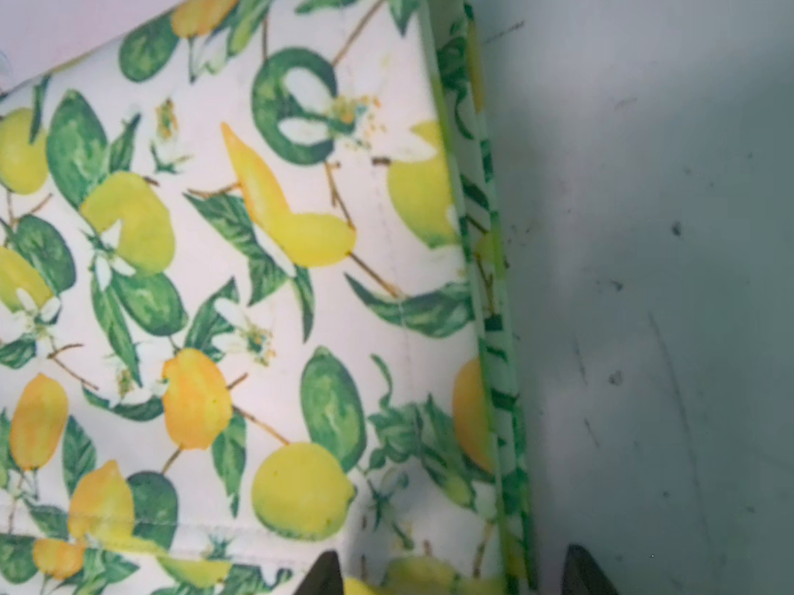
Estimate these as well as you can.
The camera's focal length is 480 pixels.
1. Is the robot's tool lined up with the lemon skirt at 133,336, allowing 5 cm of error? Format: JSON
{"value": false}
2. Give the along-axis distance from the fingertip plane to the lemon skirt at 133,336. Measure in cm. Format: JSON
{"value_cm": 3.5}
